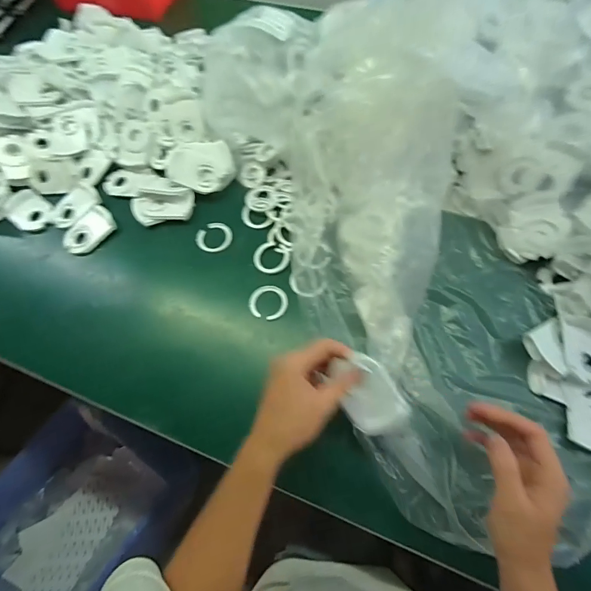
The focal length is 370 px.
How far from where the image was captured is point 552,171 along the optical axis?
19.61 inches

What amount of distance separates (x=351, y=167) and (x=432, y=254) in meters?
0.162

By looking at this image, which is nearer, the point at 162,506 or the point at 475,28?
the point at 475,28

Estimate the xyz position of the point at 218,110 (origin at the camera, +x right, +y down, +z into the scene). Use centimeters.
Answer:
(-12.2, -29.5, 58.9)

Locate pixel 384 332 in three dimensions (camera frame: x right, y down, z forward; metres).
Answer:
(0.115, 0.048, 0.479)

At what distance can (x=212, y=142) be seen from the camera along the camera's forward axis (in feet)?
1.975

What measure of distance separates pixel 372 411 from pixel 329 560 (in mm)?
309

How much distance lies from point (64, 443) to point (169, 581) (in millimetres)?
1069

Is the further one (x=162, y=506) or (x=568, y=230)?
(x=162, y=506)

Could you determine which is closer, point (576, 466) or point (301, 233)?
point (576, 466)

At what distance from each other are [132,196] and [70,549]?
42.35 inches

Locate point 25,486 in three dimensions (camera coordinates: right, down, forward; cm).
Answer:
(-80.9, 57.2, 110.9)

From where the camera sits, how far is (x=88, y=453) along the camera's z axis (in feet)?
4.000

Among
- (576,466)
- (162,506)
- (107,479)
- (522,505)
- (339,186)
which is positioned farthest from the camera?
(107,479)

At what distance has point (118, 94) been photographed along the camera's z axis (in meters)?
0.661

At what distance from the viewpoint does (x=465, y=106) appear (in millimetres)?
467

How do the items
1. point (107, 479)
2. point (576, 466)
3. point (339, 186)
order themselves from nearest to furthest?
point (576, 466)
point (339, 186)
point (107, 479)

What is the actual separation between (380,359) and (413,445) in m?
0.105

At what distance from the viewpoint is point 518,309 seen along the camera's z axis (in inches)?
19.37

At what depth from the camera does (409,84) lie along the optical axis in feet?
1.505

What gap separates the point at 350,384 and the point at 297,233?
0.856ft

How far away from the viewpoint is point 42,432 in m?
1.151

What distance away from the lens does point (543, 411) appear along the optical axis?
1.429ft
